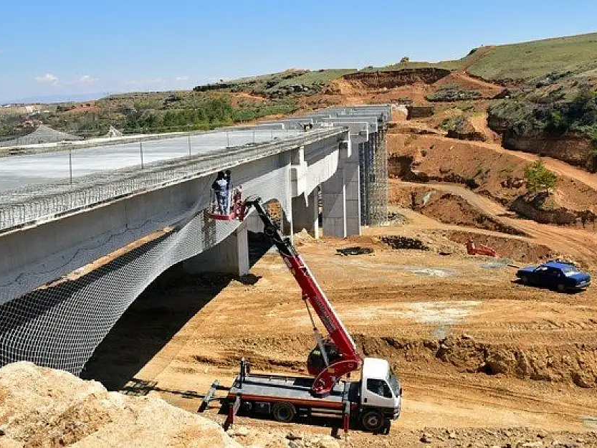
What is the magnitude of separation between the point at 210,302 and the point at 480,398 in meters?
10.5

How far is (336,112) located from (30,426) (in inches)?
2213

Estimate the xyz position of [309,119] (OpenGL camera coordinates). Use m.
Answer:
(0.80, 7.84, -49.09)

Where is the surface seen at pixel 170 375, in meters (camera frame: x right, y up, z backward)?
(-3.63, -4.28, -18.39)

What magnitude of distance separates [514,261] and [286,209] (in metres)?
11.4

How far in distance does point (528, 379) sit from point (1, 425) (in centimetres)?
1516

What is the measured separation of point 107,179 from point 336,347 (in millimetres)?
6500

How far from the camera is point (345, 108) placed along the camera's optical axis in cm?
6860

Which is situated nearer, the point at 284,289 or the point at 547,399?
the point at 547,399

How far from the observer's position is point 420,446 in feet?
47.3

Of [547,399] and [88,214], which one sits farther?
[547,399]

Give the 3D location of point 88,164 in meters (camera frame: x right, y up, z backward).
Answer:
(-6.16, 1.75, -19.00)

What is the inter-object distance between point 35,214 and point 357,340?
12.1 m

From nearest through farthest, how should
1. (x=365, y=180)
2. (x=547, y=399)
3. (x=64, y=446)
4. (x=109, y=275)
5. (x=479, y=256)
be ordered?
(x=64, y=446)
(x=109, y=275)
(x=547, y=399)
(x=479, y=256)
(x=365, y=180)

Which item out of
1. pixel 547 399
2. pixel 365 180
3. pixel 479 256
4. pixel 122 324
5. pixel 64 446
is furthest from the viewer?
pixel 365 180

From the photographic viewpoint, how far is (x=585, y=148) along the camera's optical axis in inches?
2053

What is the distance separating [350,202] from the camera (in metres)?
41.9

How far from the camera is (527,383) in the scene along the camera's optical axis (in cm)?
1823

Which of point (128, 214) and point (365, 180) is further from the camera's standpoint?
point (365, 180)

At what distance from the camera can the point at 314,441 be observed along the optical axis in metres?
12.3

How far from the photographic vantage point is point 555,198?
145ft

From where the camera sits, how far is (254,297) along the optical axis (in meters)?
24.1

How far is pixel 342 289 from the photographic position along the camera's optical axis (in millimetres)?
25048
